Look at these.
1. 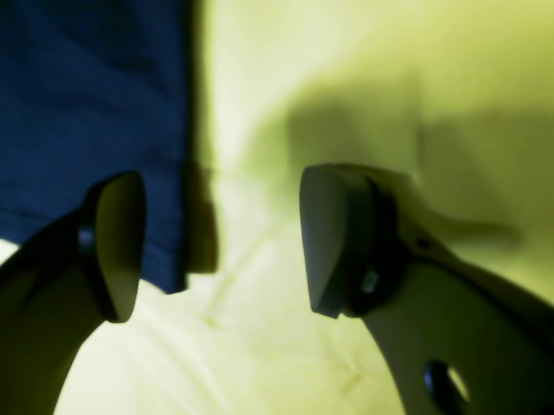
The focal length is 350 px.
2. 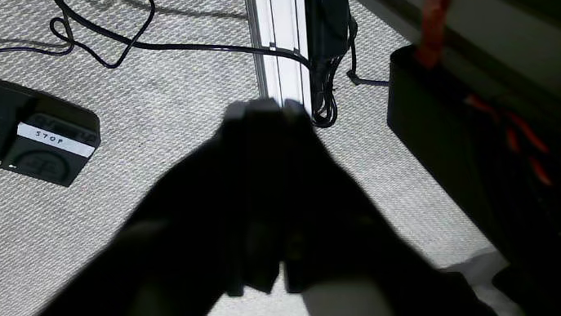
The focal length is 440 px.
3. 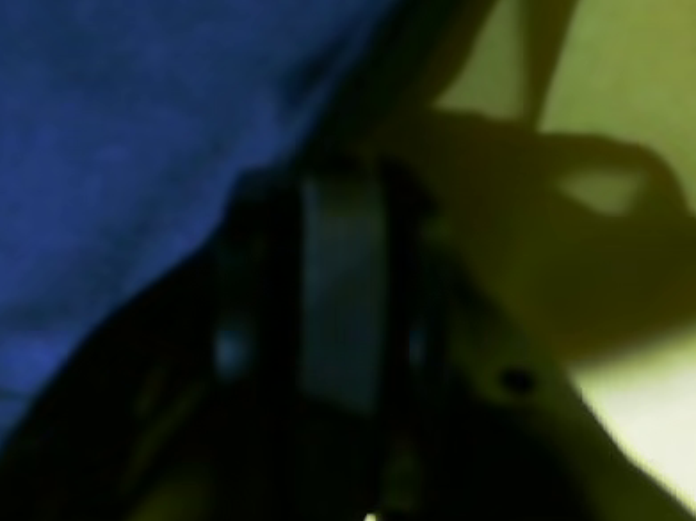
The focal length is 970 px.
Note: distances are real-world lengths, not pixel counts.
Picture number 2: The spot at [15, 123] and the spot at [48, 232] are 18.7 cm apart.
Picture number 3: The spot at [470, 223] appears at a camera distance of 13.7 cm.
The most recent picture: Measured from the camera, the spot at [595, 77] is 12.9 cm away.
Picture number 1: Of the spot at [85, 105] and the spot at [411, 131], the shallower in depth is the spot at [411, 131].
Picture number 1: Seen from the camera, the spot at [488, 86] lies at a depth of 11.4 cm.
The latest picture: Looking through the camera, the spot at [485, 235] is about 13.8 cm away.
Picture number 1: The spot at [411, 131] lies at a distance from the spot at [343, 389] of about 10.9 cm.
